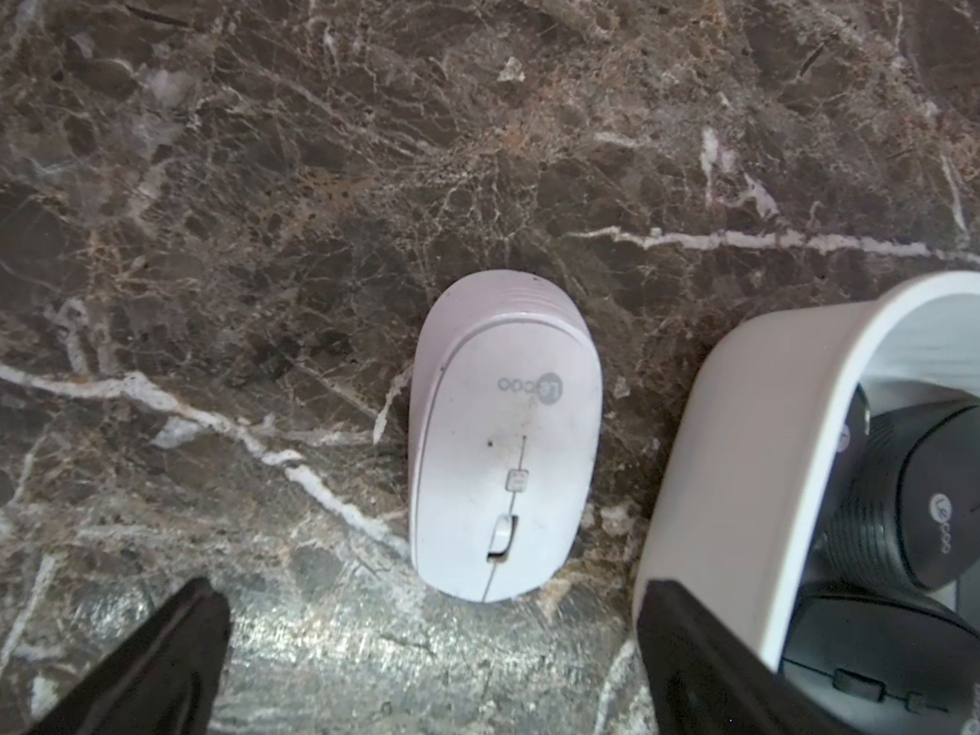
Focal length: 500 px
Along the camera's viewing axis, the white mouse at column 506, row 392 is 143 millimeters out.
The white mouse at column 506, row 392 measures 57 millimeters across.
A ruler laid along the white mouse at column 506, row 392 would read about 97 millimeters.
